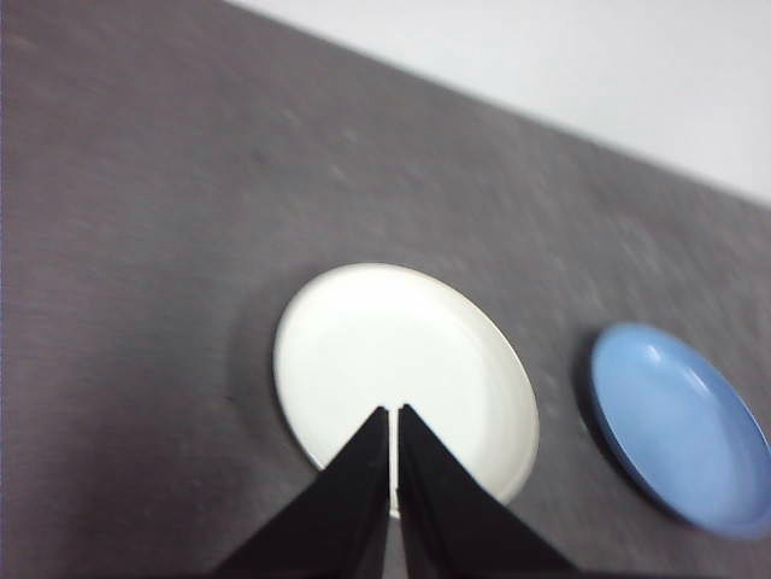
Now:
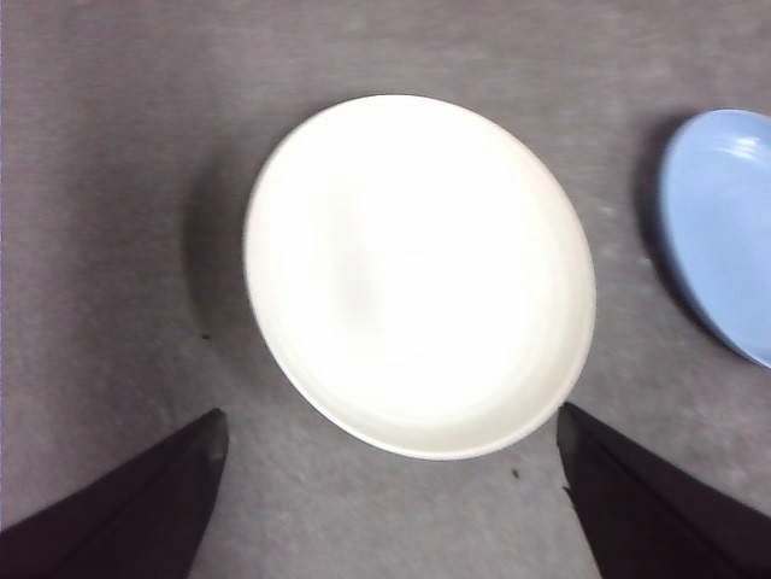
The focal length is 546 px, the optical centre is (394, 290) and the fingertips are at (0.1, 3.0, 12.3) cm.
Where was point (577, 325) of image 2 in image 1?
[524, 432]
